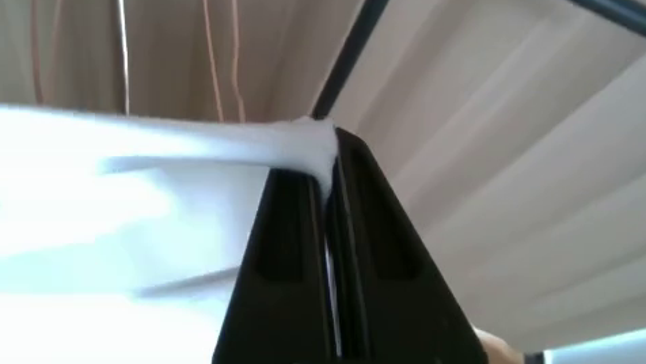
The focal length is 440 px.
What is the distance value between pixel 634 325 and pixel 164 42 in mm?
1319

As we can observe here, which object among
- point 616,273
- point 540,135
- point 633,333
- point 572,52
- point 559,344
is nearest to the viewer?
point 572,52

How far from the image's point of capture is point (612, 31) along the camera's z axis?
0.62 m

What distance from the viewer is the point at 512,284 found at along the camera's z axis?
1219mm

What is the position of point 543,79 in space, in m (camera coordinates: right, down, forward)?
(0.346, -0.162, 0.718)

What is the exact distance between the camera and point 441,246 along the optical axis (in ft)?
3.80

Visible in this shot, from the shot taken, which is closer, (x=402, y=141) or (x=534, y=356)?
(x=402, y=141)

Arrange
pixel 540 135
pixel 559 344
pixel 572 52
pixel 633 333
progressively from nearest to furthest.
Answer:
1. pixel 572 52
2. pixel 540 135
3. pixel 633 333
4. pixel 559 344

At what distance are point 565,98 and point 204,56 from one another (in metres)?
0.64

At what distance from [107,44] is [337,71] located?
631mm

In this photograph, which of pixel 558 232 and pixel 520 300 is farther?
pixel 520 300

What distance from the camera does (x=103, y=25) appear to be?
2.676ft

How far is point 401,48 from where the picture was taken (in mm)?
779

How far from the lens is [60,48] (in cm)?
92.1

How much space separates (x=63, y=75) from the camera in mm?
995

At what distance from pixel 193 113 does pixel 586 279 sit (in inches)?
39.65

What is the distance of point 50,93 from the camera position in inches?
41.75

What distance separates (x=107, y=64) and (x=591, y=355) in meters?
1.48

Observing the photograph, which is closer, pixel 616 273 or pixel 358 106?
pixel 358 106

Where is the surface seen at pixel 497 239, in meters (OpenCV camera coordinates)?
(0.404, 0.133, 1.073)

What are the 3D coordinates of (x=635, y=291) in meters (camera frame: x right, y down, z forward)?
(0.724, 0.253, 1.096)

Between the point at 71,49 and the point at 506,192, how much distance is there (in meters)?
0.98

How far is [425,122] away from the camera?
0.86 m
